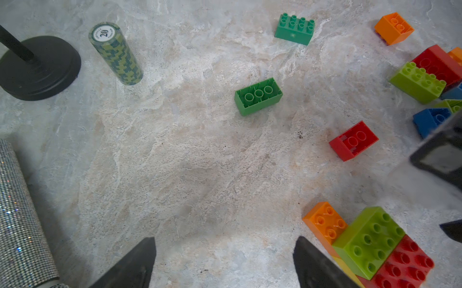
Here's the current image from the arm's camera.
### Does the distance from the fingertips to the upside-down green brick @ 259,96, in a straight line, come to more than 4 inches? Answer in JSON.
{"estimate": true}

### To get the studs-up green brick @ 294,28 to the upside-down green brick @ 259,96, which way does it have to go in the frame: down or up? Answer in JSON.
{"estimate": "down"}

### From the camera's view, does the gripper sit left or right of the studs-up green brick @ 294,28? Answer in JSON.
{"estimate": "left"}

